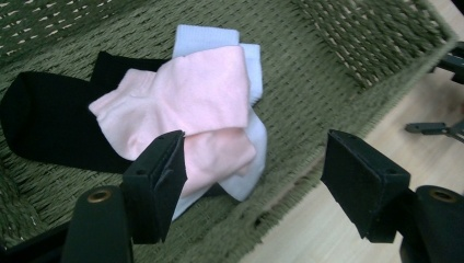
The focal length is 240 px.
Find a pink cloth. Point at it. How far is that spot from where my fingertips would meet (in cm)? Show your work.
Where the fingertips would meet: pixel (252, 147), depth ≈ 11.4 cm
Pink cloth: pixel (188, 98), depth ≈ 21.2 cm
Forward = object depth - fingertip depth = 21.2 - 11.4 = 9.8 cm
Right of the fingertips ≈ -4.8 cm
Down from the fingertips ≈ -3.7 cm
Straight-line distance = √(forward² + right² + down²) = √(9.8² + (-4.8)² + (-3.7)²) = 11.5 cm
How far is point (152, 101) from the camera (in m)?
0.214
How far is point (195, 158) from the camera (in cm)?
20.3
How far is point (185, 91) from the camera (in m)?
0.213
